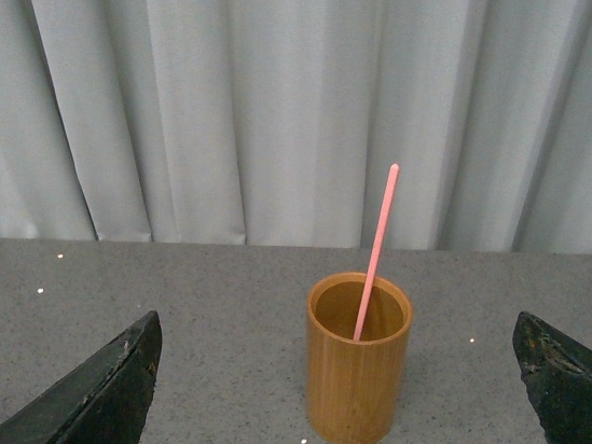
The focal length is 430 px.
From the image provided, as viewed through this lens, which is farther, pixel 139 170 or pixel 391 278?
pixel 139 170

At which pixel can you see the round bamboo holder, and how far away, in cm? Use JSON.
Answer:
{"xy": [358, 368], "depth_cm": 31.2}

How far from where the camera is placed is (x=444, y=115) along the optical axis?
1.761ft

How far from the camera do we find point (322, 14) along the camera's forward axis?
47.6cm

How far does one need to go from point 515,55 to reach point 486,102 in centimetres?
6.5

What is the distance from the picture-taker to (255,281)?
56.1 cm

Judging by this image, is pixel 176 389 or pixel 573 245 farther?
pixel 573 245

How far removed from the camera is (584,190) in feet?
1.96

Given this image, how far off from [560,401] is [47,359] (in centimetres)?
49.5

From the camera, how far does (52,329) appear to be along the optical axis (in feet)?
1.60

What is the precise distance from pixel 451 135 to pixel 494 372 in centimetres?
29.0

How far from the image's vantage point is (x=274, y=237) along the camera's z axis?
0.65 metres

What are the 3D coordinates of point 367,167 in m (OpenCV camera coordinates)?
(0.099, -0.076, 0.600)

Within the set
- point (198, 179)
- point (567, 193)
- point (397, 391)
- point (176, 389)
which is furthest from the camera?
point (567, 193)

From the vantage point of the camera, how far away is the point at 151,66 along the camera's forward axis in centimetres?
51.9

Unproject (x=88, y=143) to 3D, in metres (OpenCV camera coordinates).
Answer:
(-0.267, -0.101, 0.550)

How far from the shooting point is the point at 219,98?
1.734 ft

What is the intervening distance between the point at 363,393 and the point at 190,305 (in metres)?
0.27
